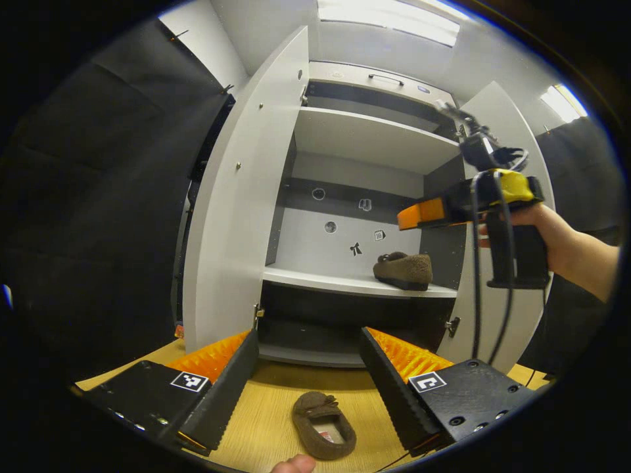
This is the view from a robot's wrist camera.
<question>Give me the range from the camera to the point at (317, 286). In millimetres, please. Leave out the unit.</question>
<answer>391</answer>
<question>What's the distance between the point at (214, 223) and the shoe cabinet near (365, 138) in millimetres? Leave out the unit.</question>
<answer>519</answer>
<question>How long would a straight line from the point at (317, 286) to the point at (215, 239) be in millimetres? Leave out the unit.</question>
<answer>260</answer>
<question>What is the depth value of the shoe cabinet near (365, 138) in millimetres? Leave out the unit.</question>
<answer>522</answer>
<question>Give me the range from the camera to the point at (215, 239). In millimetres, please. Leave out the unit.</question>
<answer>172</answer>
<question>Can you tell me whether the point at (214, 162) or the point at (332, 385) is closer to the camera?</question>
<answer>point at (214, 162)</answer>
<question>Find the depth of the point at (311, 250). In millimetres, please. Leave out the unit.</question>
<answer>658</answer>
